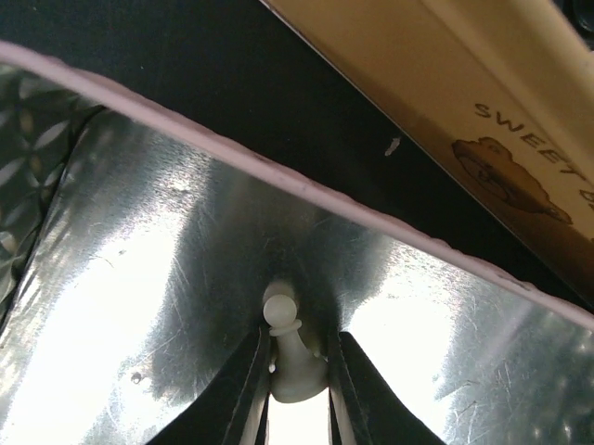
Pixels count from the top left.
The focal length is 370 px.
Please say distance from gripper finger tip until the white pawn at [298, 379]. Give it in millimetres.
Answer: I'd put it at 8 mm.
